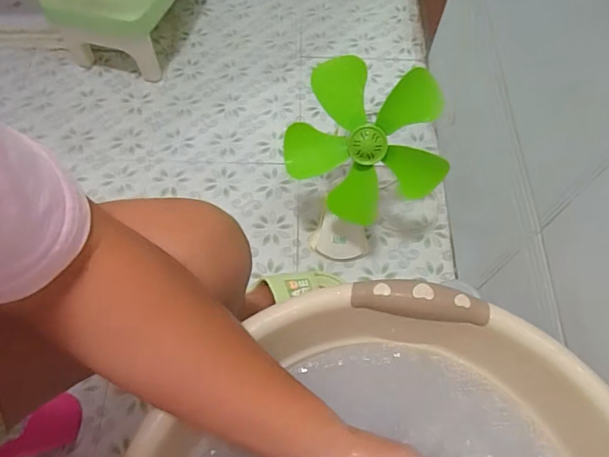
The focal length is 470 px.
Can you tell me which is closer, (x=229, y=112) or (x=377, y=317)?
(x=377, y=317)

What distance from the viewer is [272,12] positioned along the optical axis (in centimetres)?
118.0

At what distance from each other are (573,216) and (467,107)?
32.3 centimetres

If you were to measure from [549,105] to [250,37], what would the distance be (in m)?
0.690

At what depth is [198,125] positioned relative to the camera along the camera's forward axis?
3.396 ft

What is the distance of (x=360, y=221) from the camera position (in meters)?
0.750

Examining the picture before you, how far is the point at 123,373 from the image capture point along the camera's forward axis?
0.290 metres

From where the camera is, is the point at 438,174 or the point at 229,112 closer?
the point at 438,174

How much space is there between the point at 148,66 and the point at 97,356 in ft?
3.043

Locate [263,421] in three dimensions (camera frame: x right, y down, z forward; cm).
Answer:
(-2.7, 12.8, 30.7)

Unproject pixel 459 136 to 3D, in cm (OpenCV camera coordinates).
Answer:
(33.8, -20.0, 101.4)

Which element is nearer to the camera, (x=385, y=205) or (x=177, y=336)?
(x=177, y=336)

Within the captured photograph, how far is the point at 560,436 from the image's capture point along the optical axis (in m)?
0.399

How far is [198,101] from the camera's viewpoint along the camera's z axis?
1.058m

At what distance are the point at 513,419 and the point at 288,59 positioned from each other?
3.032 feet

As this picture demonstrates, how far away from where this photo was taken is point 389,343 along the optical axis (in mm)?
445

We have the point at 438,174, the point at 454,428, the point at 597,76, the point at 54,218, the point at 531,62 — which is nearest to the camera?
the point at 54,218

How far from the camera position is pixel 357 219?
0.752 metres

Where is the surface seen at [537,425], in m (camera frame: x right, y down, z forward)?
(0.210, 0.178, 0.406)

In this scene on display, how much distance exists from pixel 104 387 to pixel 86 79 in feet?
2.353

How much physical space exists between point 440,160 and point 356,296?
1.168ft

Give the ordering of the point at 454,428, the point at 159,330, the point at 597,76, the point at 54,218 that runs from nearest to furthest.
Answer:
the point at 54,218 → the point at 159,330 → the point at 454,428 → the point at 597,76

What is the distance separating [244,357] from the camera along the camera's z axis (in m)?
0.317
